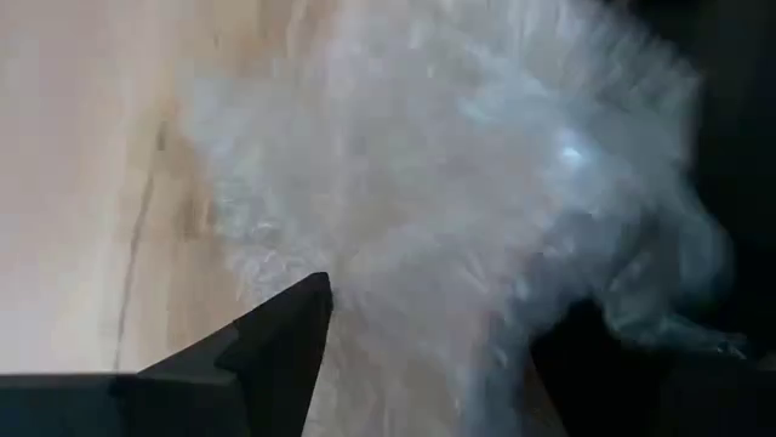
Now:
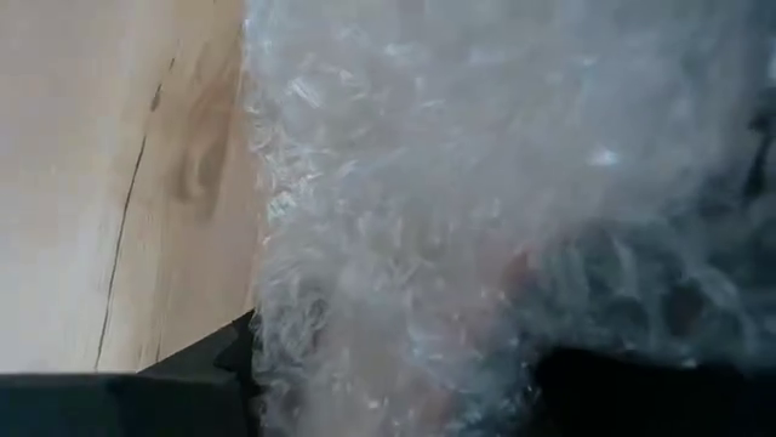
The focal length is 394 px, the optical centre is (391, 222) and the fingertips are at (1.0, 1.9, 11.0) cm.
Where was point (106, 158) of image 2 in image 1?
[115, 198]
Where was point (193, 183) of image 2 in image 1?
[202, 221]
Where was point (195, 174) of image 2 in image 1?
[204, 212]
